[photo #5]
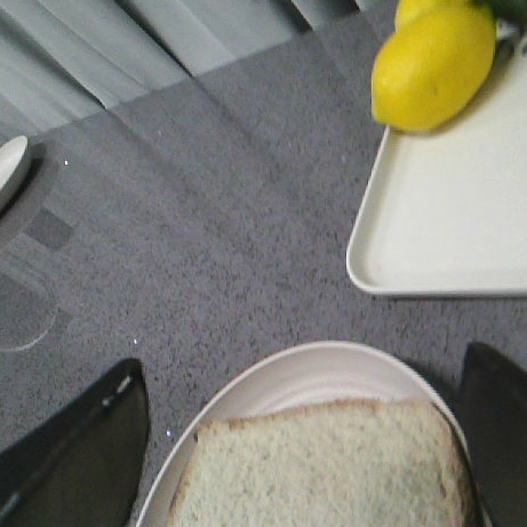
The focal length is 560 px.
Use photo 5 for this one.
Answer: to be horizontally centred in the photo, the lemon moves left.
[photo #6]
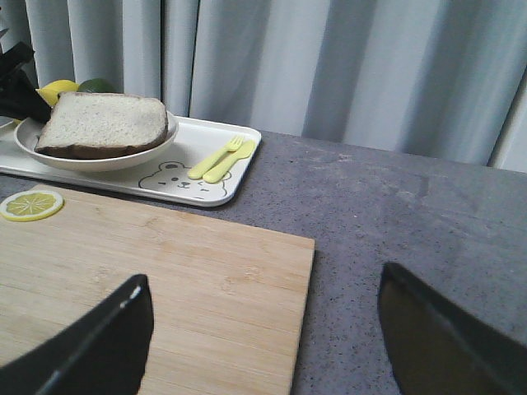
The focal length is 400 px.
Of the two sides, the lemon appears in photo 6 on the left.
